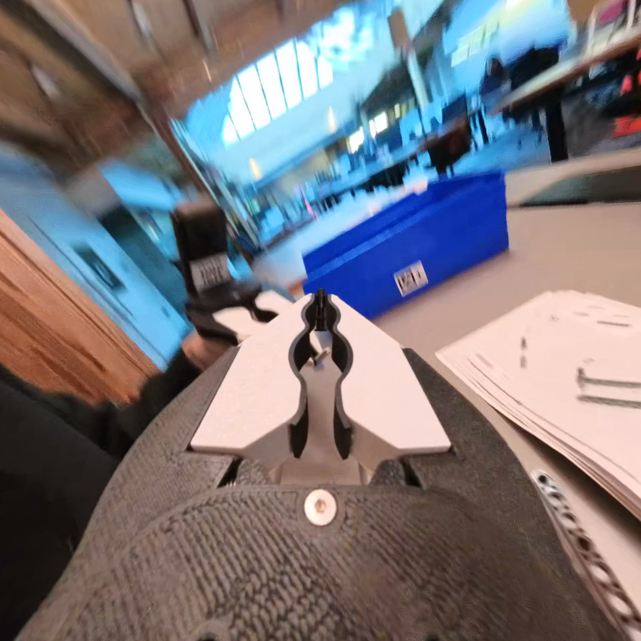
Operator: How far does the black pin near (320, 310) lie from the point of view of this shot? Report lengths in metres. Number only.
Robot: 0.13
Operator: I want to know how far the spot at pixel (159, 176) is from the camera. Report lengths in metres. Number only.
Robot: 4.68
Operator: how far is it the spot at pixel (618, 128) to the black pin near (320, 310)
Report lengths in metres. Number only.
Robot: 2.95
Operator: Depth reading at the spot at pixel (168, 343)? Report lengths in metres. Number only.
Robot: 4.36
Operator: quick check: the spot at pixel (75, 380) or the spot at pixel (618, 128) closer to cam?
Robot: spot at pixel (75, 380)
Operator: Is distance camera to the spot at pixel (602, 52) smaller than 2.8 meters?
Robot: Yep
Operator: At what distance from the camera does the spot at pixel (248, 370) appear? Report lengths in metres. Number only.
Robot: 0.08
